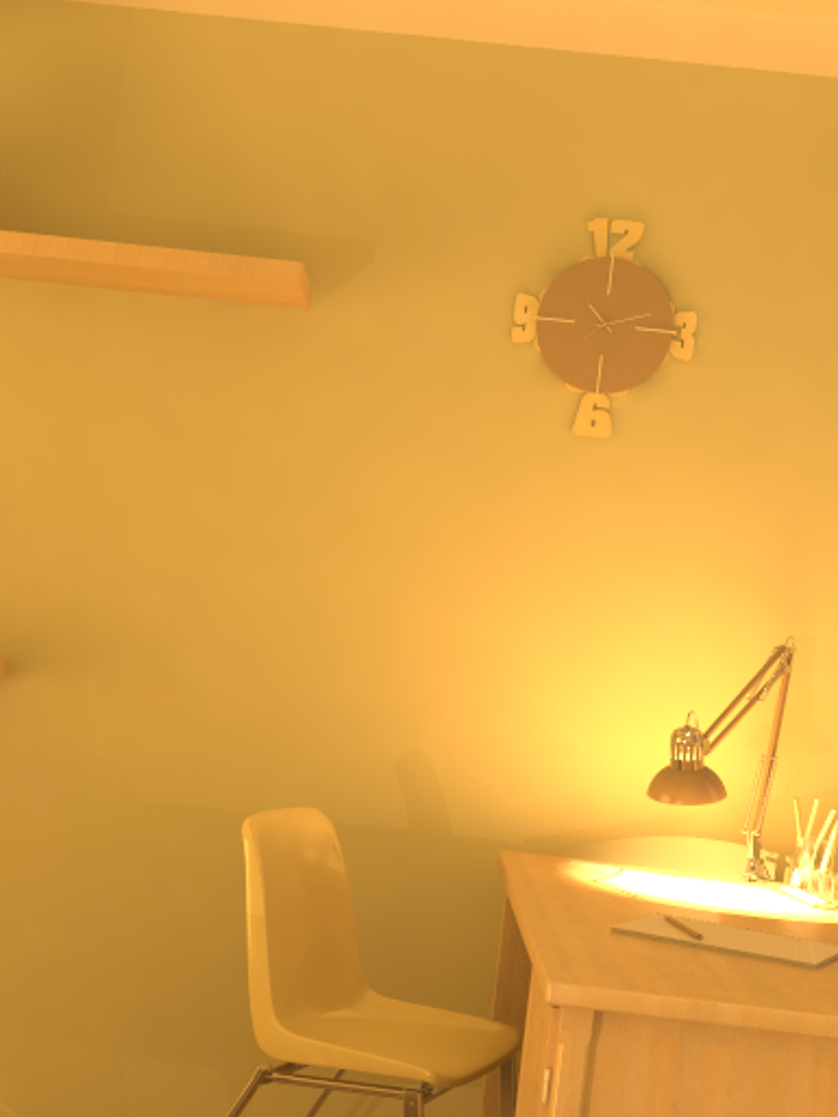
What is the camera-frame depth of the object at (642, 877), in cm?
355.2
